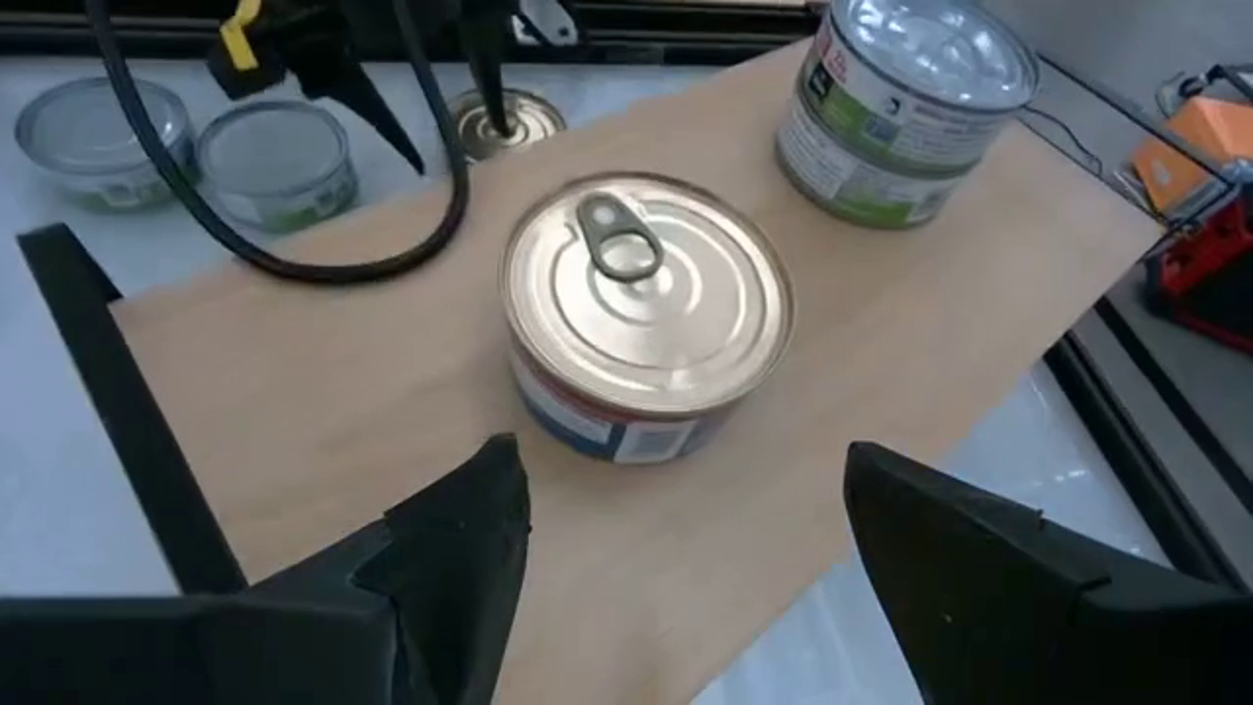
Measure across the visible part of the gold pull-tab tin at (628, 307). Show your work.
Actual span ~ 8.2 cm
Opposite edges: (530, 212), (731, 406)
Span in pixels = sqrt((731 - 530)**2 + (406 - 212)**2) = 279 px
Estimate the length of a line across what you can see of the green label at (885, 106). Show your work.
Actual span ~ 7.7 cm
Opposite edges: (805, 63), (979, 157)
Span in pixels = sqrt((979 - 805)**2 + (157 - 63)**2) = 198 px
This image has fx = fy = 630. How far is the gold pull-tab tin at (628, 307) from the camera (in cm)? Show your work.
Distance from the camera = focal length * actual span / span in pixels = 630 * 8.2 / 279 = 18.5 cm
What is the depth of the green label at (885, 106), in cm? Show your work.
Distance from the camera = focal length * actual span / span in pixels = 630 * 7.7 / 198 = 24.5 cm
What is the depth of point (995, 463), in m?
0.391
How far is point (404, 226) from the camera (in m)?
0.234
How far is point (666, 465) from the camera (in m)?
0.200
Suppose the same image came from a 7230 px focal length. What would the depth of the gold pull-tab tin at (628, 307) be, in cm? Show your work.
Distance from the camera = focal length * actual span / span in pixels = 7230 * 8.2 / 279 = 212.5 cm
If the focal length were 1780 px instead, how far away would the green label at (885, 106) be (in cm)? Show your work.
Distance from the camera = focal length * actual span / span in pixels = 1780 * 7.7 / 198 = 69.2 cm
